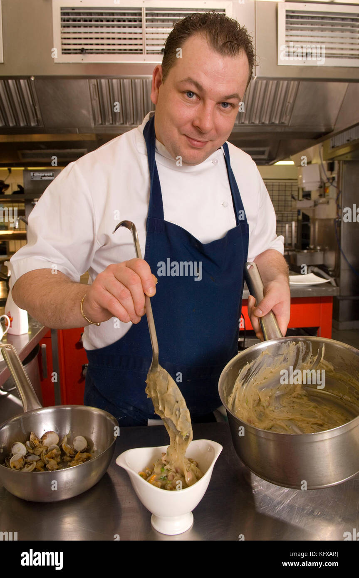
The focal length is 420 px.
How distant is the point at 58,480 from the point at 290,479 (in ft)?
1.57

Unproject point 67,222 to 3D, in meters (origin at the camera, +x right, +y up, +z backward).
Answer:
(-0.35, 0.21, -1.33)

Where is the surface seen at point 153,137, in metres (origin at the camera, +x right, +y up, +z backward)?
(-0.09, 0.52, -1.44)

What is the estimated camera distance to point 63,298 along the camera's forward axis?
3.72ft

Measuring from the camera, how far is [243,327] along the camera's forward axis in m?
2.60

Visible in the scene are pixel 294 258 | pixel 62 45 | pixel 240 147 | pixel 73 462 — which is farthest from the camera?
pixel 294 258

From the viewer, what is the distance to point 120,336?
1.36 meters

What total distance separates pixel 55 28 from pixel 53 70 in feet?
0.86

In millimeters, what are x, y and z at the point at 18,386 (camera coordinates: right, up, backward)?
(-440, -268, -1156)

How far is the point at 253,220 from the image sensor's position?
64.0 inches

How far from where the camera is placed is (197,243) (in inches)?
54.0

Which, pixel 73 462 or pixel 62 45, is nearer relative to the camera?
pixel 73 462

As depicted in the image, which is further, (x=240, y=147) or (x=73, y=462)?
(x=240, y=147)

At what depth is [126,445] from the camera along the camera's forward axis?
1188 mm

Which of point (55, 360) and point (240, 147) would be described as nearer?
point (55, 360)

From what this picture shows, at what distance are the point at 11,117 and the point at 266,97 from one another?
2.10 meters

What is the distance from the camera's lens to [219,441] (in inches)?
47.6

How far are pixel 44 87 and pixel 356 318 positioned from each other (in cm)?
478

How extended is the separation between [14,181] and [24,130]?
3.04m

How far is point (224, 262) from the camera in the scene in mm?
1432

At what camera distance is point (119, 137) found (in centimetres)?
148

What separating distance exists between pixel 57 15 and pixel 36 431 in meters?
2.83
